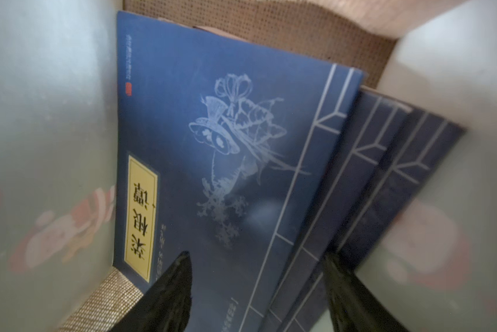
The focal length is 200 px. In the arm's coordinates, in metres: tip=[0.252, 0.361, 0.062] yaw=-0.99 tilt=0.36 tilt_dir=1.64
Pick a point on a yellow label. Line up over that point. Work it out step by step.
Yellow label: at (141, 218)
Where the gripper would land: (261, 250)
Offset right in the picture ≈ -0.099 m
Offset up in the picture ≈ -0.012 m, ignoring height (the point only appears above the landing spot because of the viewpoint)
Picture right, in the arm's axes = (cos(yaw), sin(yaw)) = (cos(-0.99), sin(-0.99)) = (0.549, -0.836)
Picture up, in the arm's axes = (-sin(yaw), cos(yaw)) = (0.836, 0.549)
Move = offset right * picture right + offset up * picture up = -0.099 * (0.549, -0.836) + (-0.012) * (0.836, 0.549) = (-0.064, 0.076) m
Goal = tip + move = (0.252, 0.361) + (-0.064, 0.076) = (0.188, 0.437) m
Length of the move = sqrt((-0.064)^2 + 0.076^2) = 0.099 m
Lined up before moving (within 0.02 m)? 0.099 >= 0.02, so no
